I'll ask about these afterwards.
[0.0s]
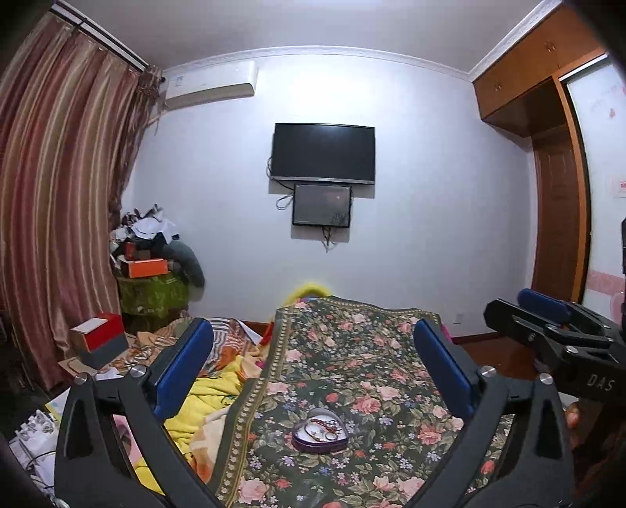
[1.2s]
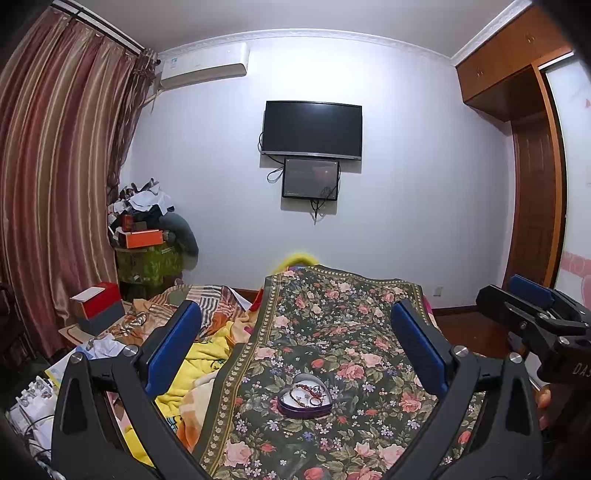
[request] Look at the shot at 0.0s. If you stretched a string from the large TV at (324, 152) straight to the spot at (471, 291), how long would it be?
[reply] 1.61 m.
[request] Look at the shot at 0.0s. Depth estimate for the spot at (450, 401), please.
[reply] 0.08 m.
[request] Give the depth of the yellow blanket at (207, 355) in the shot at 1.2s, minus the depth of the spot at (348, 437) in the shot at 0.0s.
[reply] 0.19 m.
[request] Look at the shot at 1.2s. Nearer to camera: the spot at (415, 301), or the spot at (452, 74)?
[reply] The spot at (415, 301).
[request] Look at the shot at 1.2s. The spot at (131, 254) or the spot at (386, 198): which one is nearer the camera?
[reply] The spot at (131, 254).
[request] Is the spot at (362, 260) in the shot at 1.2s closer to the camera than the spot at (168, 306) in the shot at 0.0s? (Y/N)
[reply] N.
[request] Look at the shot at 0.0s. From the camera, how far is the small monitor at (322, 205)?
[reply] 1.57 m.
